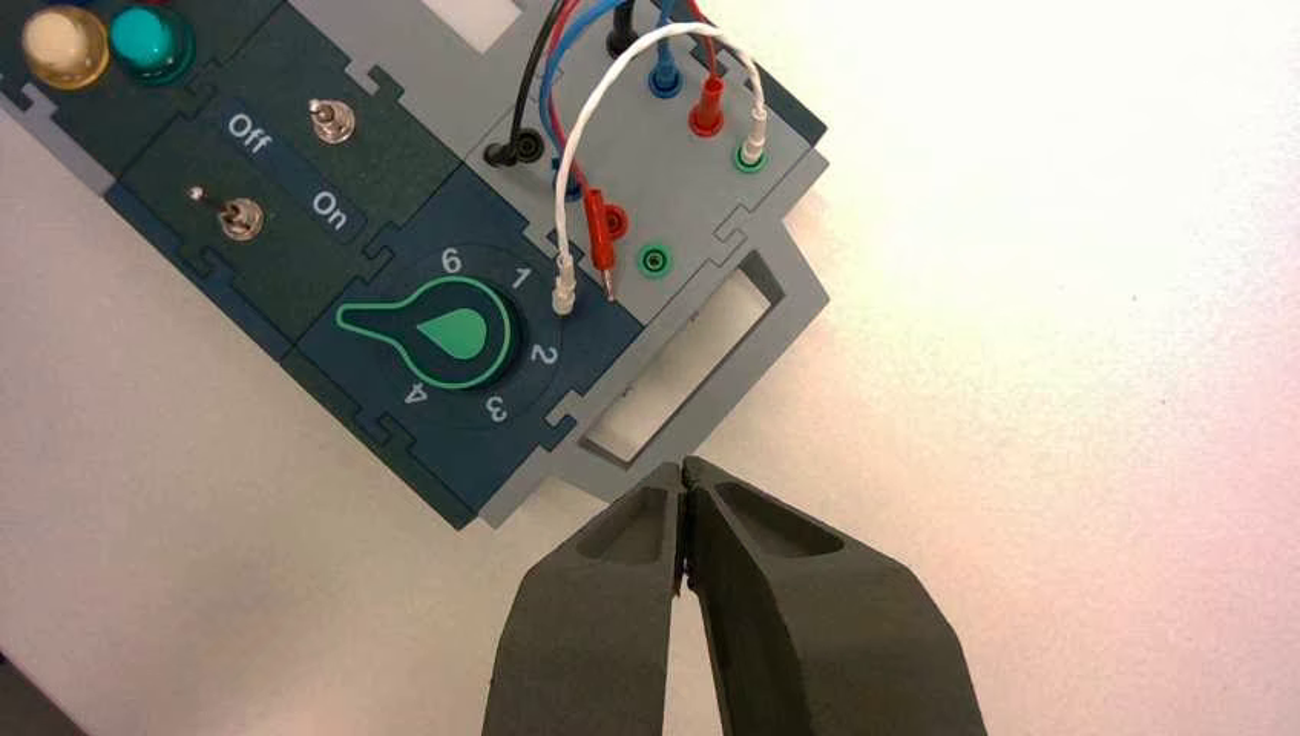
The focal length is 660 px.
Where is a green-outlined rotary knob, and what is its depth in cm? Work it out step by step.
Location: (456, 331)
Opposite edges: (416, 290), (444, 388)
Apparent size = √((444 - 416)² + (388 - 290)²) = 102 px
Physical size ≈ 3.7 cm
Depth = focal length × physical size / apparent size = 660 × 3.7 / 102 = 23.9 cm
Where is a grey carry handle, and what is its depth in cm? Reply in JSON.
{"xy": [774, 328], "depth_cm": 25.9}
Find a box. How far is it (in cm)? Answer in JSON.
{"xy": [414, 230], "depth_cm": 26.2}
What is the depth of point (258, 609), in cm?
34.5
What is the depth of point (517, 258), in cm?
26.2
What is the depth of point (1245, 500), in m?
0.339
